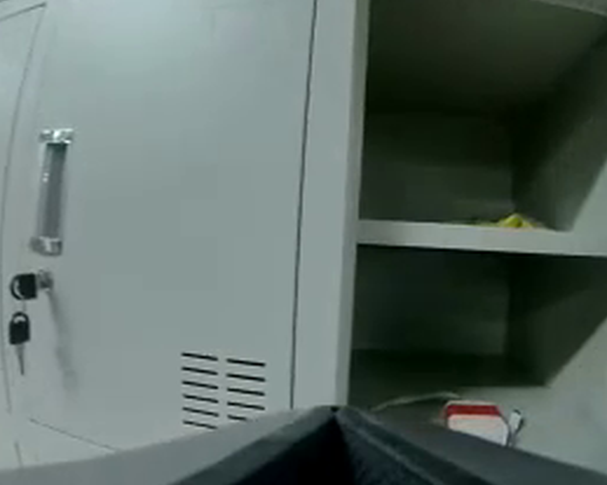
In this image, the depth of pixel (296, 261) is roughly 24.2 centimetres.
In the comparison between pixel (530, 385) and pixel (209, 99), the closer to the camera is pixel (209, 99).
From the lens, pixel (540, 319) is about 47.1 centimetres away.
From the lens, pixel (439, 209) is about 62.5 centimetres away.
